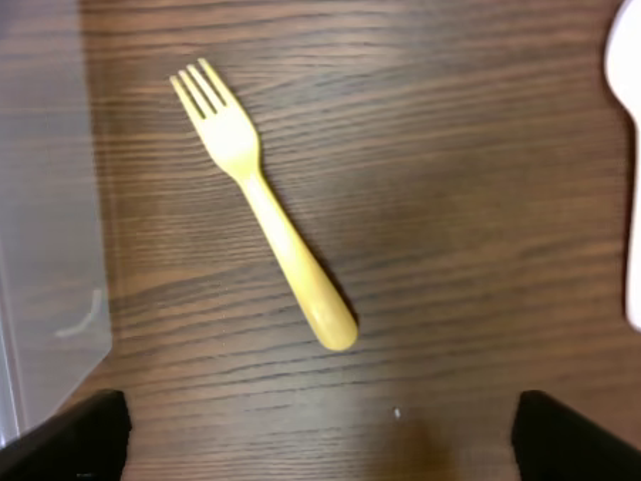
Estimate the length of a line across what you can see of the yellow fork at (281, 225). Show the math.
Actual size ~ 16.3 cm
Opposite edges: (188, 66), (351, 344)
Size in pixels = sqrt((351 - 188)**2 + (344 - 66)**2) = 322 px
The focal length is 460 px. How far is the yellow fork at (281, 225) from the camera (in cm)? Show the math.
Distance from the camera = focal length * actual size / size in pixels = 460 * 16.3 / 322 = 23.3 cm
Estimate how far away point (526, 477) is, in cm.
9.0
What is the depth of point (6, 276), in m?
0.261
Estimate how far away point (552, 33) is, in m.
0.207
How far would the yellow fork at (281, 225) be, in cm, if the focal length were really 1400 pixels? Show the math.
Distance from the camera = focal length * actual size / size in pixels = 1400 * 16.3 / 322 = 70.9 cm
